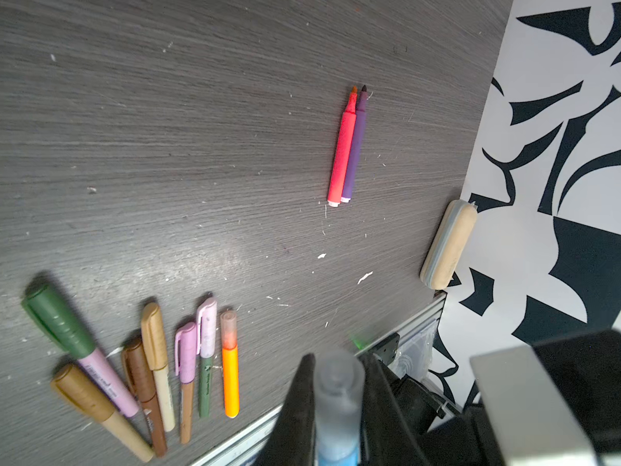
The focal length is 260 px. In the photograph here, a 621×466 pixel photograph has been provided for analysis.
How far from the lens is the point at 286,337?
13.77 inches

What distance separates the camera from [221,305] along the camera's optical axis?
0.277 meters

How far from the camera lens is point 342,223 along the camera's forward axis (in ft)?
1.122

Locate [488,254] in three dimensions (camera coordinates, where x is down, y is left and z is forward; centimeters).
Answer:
(4.6, -41.2, 56.2)

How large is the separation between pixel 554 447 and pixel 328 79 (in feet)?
0.922

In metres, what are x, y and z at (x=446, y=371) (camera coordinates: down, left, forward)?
(0.360, -0.384, 0.704)

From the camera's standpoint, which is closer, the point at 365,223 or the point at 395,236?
the point at 365,223

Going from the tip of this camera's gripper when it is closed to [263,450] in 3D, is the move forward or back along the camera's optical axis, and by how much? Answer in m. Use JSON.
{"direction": "back", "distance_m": 0.036}

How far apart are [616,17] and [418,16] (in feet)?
1.196

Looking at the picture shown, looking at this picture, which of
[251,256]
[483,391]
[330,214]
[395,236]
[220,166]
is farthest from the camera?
[395,236]

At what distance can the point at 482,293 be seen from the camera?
589mm

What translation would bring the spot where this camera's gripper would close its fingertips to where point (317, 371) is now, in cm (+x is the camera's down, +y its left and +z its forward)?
(-0.8, 0.7, -1.6)

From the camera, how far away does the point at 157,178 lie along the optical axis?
206 millimetres

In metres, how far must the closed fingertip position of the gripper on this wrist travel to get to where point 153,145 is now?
0.190

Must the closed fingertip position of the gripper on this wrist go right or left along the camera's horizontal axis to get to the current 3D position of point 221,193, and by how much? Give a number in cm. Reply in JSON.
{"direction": "left", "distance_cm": 8.6}

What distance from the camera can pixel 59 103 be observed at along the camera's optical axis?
165 millimetres

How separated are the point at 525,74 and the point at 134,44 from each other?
625 millimetres

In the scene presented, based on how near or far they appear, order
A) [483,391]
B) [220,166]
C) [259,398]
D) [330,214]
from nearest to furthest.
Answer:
[483,391] < [220,166] < [330,214] < [259,398]

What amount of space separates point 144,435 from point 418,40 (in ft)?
1.661

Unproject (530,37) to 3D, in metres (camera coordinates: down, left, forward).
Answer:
(-0.347, -0.418, 0.440)

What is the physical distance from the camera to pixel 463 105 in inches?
16.63

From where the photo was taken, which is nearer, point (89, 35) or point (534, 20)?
point (89, 35)

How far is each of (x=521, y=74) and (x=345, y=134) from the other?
458mm

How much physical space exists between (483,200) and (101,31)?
0.649 meters

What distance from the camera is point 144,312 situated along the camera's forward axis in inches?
9.01

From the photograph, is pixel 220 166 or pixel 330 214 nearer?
pixel 220 166

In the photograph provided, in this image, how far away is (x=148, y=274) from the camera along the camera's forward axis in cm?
22.7
